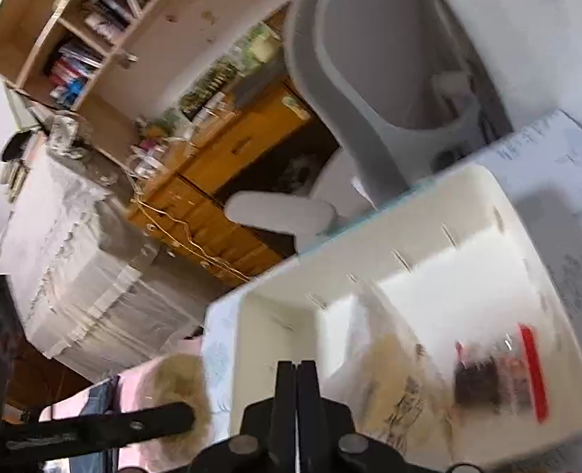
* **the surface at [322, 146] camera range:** 1232 millimetres.
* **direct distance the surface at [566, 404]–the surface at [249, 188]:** 1459 millimetres.
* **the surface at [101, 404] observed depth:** 959 millimetres.
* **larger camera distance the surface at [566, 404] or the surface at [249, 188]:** The surface at [249, 188].
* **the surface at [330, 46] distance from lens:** 340 millimetres.
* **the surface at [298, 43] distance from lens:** 321 millimetres.
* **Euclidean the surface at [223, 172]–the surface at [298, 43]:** 947 millimetres.
